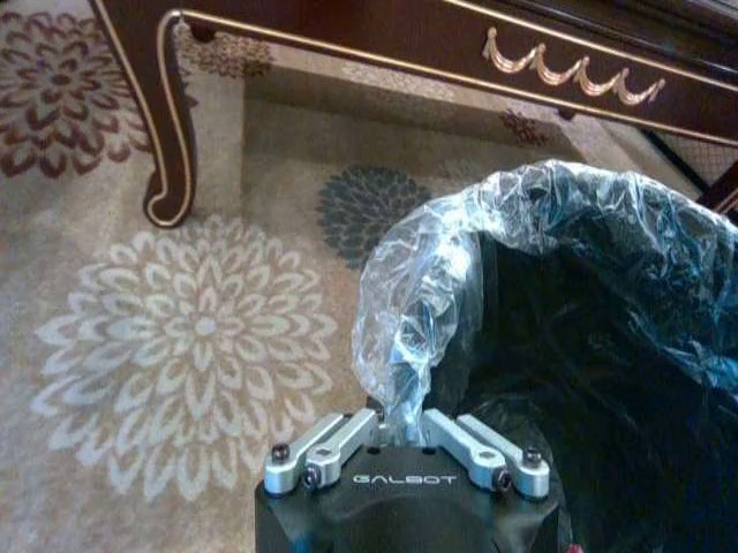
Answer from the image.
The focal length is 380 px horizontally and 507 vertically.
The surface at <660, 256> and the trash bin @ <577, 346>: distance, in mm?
61 millimetres
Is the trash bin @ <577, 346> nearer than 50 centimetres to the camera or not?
Yes
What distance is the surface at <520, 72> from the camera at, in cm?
71.7 centimetres
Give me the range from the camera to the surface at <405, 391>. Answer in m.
0.154 metres
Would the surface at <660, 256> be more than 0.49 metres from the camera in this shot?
No
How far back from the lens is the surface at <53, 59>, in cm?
90.8 centimetres
